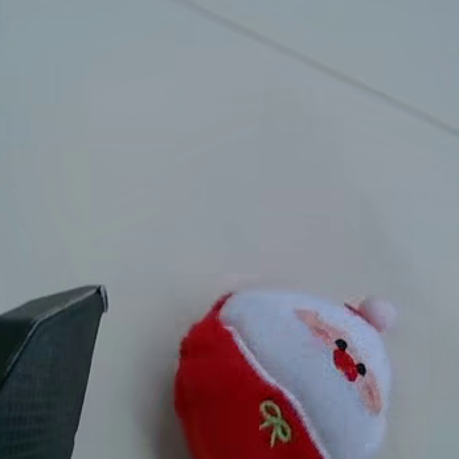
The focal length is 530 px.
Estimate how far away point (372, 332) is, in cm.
17.1
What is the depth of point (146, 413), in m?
0.161
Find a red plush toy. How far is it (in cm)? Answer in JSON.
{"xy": [281, 388], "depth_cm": 14.3}
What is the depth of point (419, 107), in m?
0.341
